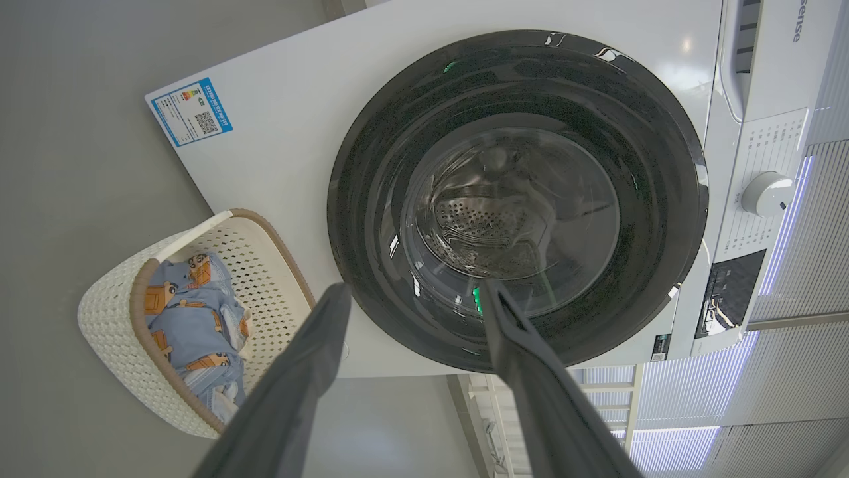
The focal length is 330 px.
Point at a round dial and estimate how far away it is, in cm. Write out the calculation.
Pixel: (765, 192)
Edges: (760, 216), (775, 171)
Size in the image = √((775 - 760)² + (216 - 171)²) = 47 px
True size ≈ 5.5 cm
Depth = focal length · true size / size in the image = 330 · 5.5 / 47 = 38.6 cm
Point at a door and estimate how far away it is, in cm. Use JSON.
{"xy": [371, 165], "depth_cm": 38.8}
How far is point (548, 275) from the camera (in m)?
0.49
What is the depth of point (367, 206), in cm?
41.7
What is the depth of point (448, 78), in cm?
32.9
